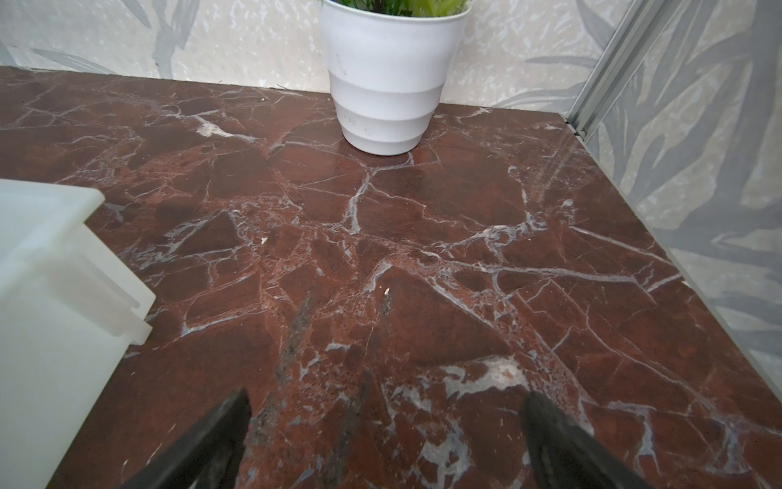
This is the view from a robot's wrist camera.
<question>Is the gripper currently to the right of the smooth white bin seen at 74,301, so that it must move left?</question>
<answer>yes</answer>
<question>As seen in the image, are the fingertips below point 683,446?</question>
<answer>No.</answer>
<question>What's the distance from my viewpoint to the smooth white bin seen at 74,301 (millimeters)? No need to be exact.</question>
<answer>About 116mm from the camera.</answer>
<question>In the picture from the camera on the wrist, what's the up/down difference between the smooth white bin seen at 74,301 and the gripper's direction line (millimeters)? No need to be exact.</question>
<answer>Estimate: 16mm up.</answer>
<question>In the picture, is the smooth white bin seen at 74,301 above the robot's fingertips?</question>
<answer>Yes.</answer>
